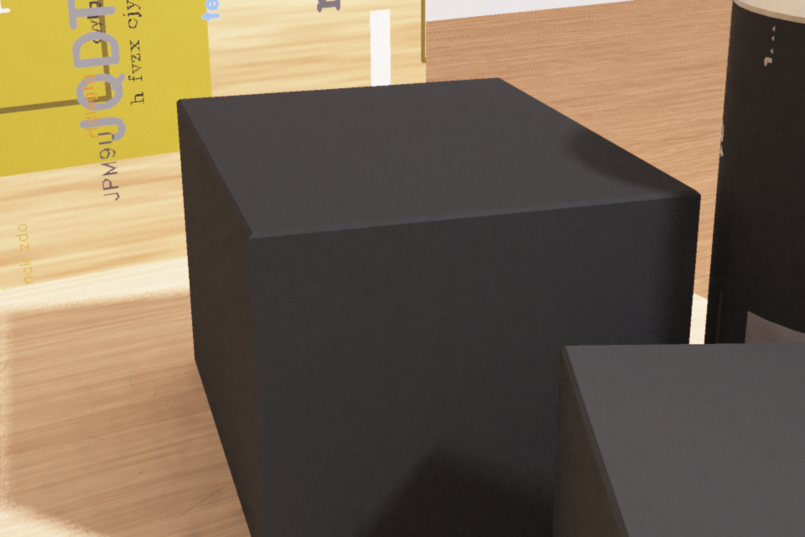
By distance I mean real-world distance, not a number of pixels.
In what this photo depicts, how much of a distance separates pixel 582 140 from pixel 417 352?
0.07 meters

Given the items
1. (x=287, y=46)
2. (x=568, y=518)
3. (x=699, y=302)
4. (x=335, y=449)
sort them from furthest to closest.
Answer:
(x=287, y=46) > (x=699, y=302) > (x=335, y=449) > (x=568, y=518)

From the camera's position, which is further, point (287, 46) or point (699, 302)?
point (287, 46)

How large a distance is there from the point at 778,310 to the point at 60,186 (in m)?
0.30

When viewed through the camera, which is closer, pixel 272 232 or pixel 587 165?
pixel 272 232

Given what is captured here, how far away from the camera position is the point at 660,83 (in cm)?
398.6

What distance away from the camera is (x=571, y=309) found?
0.785 feet

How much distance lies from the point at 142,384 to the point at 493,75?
3873mm

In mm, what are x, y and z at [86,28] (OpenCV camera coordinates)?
(-113, -86, 450)

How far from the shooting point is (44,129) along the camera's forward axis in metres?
0.45

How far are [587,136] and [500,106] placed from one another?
0.112ft

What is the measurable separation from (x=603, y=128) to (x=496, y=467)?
3270mm

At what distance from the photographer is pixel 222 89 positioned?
48.3 cm

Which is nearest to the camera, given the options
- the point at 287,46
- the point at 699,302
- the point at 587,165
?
the point at 587,165

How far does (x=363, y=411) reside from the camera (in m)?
0.23

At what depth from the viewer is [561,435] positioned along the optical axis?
0.724 ft

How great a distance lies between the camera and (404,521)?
245 mm

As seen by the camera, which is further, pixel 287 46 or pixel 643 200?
pixel 287 46

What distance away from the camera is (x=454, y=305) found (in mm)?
232

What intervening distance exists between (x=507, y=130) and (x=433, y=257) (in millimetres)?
65

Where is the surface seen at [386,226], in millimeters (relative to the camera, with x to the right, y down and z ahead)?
(-3, -7, 223)

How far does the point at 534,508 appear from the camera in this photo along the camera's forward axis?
25.2 cm

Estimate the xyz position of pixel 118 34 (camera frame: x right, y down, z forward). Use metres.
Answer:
(-0.103, -0.085, 0.456)
